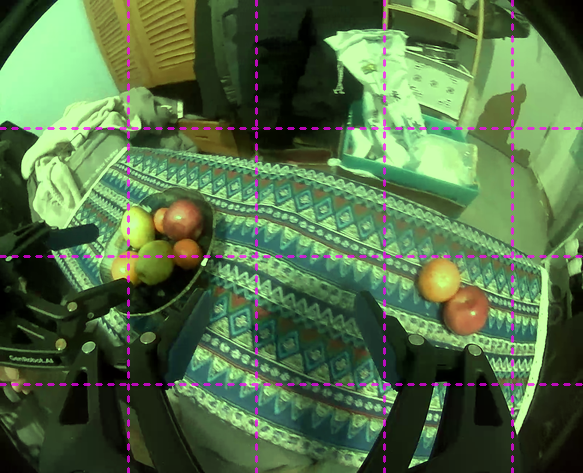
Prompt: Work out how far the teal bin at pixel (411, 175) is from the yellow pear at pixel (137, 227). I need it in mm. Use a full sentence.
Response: Going straight from the teal bin at pixel (411, 175) to the yellow pear at pixel (137, 227) covers 541 mm.

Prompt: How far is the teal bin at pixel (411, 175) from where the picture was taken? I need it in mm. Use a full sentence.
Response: The range from the camera to the teal bin at pixel (411, 175) is 407 mm.

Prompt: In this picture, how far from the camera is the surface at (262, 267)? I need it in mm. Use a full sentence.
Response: The distance from the camera to the surface at (262, 267) is 302 mm.

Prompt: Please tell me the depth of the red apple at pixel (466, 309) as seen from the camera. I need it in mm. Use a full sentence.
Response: The distance between the camera and the red apple at pixel (466, 309) comes out to 206 mm.

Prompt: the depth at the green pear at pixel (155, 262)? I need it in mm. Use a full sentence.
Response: The depth at the green pear at pixel (155, 262) is 285 mm.

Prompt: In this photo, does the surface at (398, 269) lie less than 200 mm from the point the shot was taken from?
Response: no

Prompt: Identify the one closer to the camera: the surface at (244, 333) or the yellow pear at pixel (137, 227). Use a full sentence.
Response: Weighing the surface at (244, 333) against the yellow pear at pixel (137, 227) for camera distance, the nearer is the surface at (244, 333).

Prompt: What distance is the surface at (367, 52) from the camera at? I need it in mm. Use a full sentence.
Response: The photo places the surface at (367, 52) at a depth of 334 mm.

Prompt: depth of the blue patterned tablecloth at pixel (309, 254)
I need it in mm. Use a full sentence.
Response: Along the camera's viewing axis, the blue patterned tablecloth at pixel (309, 254) is 318 mm out.

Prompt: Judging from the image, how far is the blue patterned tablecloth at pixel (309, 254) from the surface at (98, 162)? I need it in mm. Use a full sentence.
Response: In the real scene, the blue patterned tablecloth at pixel (309, 254) and the surface at (98, 162) are separated by 671 mm, point to point.

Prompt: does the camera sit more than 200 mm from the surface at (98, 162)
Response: yes

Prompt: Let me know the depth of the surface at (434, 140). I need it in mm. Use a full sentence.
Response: In camera coordinates, the surface at (434, 140) has a depth of 389 mm.

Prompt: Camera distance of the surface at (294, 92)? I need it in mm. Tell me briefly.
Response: The surface at (294, 92) is at a depth of 546 mm.

